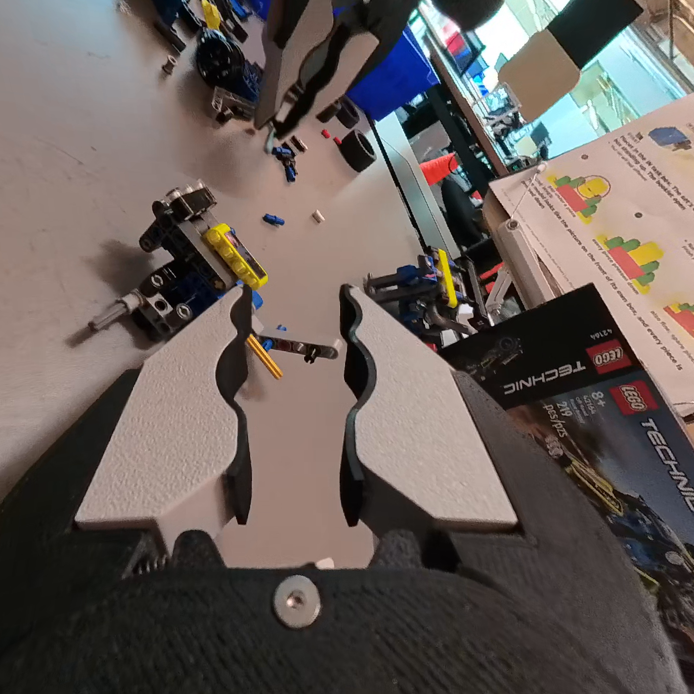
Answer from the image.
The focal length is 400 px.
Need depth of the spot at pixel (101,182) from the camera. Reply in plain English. In this image, the depth of the spot at pixel (101,182) is roughly 0.171 meters.
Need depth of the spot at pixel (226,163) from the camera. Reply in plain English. In this image, the depth of the spot at pixel (226,163) is roughly 0.260 meters.
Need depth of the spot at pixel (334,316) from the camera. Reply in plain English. In this image, the depth of the spot at pixel (334,316) is roughly 0.291 meters.
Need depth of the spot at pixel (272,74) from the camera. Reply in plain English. In this image, the depth of the spot at pixel (272,74) is roughly 0.270 meters.
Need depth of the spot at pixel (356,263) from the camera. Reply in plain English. In this image, the depth of the spot at pixel (356,263) is roughly 0.358 meters.
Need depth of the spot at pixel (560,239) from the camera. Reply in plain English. In this image, the depth of the spot at pixel (560,239) is roughly 0.438 meters.
